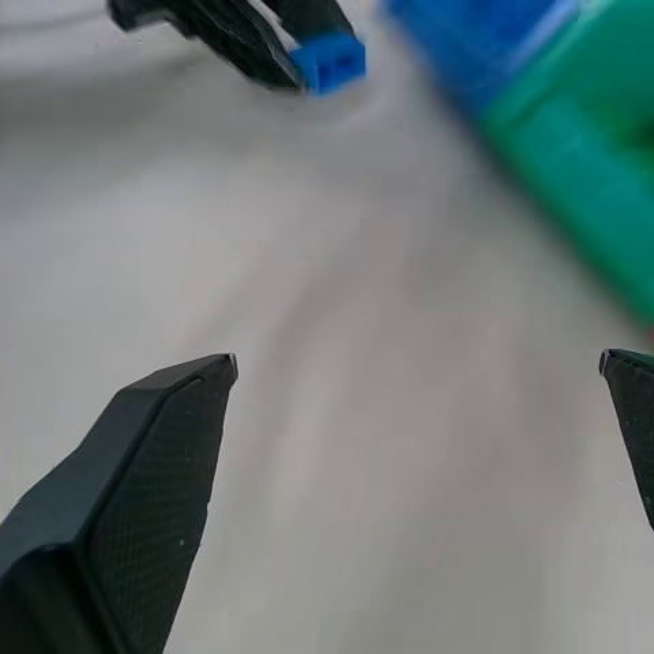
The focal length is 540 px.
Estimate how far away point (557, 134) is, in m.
0.214
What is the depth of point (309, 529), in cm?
14.7
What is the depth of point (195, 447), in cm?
8.1
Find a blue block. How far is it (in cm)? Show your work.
Location: (331, 60)
Edge pixels: (320, 37), (344, 84)
Span in the image = sqrt((344 - 320)^2 + (84 - 37)^2) = 53 px
Real span: about 2.3 cm
Depth = focal length * real span / span in the image = 540 * 2.3 / 53 = 23.4 cm
